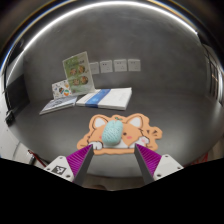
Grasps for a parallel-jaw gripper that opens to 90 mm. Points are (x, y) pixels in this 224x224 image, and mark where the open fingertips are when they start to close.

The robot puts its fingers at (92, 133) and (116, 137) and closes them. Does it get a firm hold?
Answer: No

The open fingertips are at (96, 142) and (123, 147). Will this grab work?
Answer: No

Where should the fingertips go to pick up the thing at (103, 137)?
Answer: [[98, 137], [125, 141]]

